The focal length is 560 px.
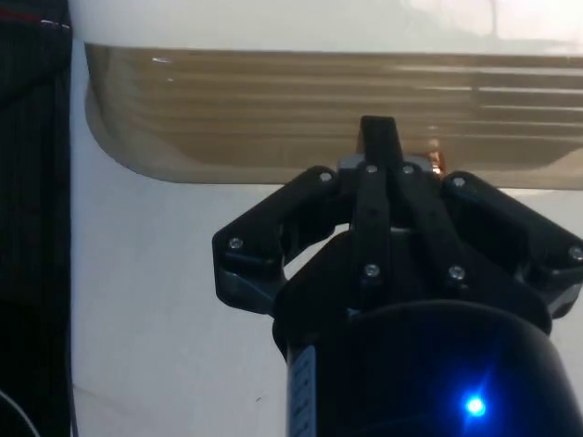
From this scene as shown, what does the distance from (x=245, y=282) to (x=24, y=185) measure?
132.1cm

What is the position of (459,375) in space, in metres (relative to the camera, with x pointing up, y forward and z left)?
(-0.030, 0.108, -0.032)

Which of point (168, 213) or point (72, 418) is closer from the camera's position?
point (168, 213)

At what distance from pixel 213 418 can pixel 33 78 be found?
2.138 feet

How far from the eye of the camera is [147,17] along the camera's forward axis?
0.736 ft

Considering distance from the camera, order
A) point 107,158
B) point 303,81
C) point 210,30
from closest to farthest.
point 210,30 < point 303,81 < point 107,158

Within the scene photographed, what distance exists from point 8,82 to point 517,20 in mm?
1342

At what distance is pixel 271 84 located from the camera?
25.7cm

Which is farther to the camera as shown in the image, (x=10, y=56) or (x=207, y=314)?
(x=10, y=56)

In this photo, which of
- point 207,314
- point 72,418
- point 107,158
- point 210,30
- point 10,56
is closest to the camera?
point 210,30

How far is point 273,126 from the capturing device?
27.0 centimetres

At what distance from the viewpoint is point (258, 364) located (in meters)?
0.648

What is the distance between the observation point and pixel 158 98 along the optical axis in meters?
0.246

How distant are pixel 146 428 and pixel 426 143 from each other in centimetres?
57.3

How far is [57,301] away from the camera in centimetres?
147.7

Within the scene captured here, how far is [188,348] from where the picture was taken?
0.639m

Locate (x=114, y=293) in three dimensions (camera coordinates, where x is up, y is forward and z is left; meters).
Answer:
(-0.081, 0.605, 0.189)

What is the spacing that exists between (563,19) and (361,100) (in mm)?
87

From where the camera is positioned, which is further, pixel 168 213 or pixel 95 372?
pixel 95 372

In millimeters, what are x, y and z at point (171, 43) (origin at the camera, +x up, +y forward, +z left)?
(69, 227, 48)

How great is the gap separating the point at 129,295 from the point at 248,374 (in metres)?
0.167

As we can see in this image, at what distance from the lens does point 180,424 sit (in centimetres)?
69.6

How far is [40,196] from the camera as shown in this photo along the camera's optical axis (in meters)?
1.337
